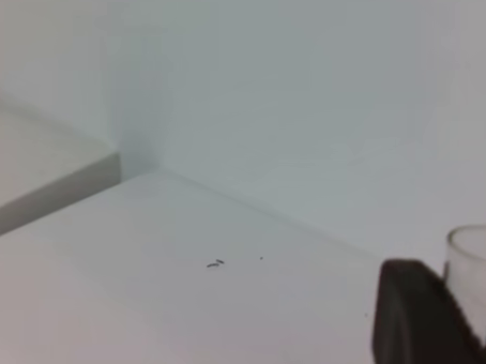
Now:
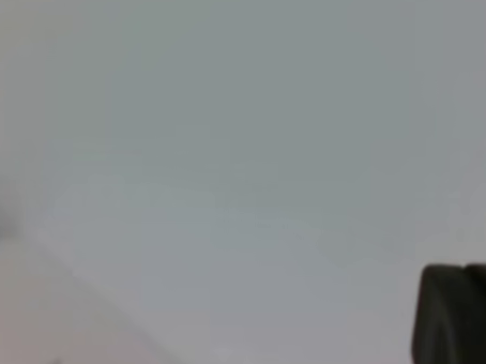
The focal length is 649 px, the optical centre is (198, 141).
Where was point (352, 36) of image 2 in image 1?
out of view
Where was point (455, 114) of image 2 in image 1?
out of view
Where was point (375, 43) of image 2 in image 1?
out of view
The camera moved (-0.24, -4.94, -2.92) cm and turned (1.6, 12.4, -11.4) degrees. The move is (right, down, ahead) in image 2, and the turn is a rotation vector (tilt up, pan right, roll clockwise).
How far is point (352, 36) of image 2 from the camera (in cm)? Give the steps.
Same point in image 1: out of view, so can't triangulate
Depth ≈ 35.7 cm
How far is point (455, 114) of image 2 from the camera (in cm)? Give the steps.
Same point in image 1: out of view, so can't triangulate
Depth ≈ 33.3 cm
